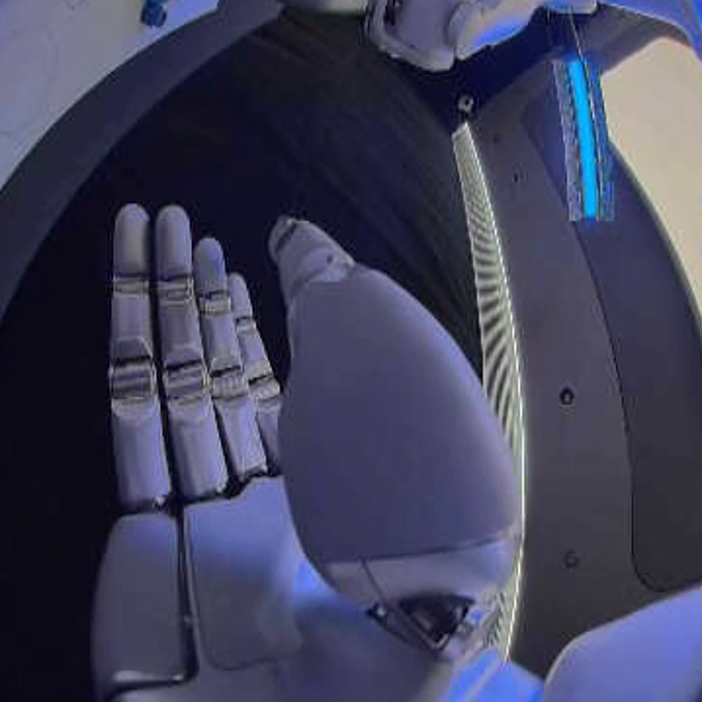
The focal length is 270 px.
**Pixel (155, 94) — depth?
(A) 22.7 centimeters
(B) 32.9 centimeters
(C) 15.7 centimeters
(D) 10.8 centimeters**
(A)

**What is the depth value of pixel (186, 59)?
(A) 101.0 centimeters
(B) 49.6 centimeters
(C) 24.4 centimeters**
(C)

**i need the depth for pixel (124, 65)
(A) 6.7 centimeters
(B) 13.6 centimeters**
(B)

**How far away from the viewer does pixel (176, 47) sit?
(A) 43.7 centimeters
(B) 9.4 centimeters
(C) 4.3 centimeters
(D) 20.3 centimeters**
(D)

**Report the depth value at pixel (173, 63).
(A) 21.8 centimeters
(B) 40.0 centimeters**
(A)

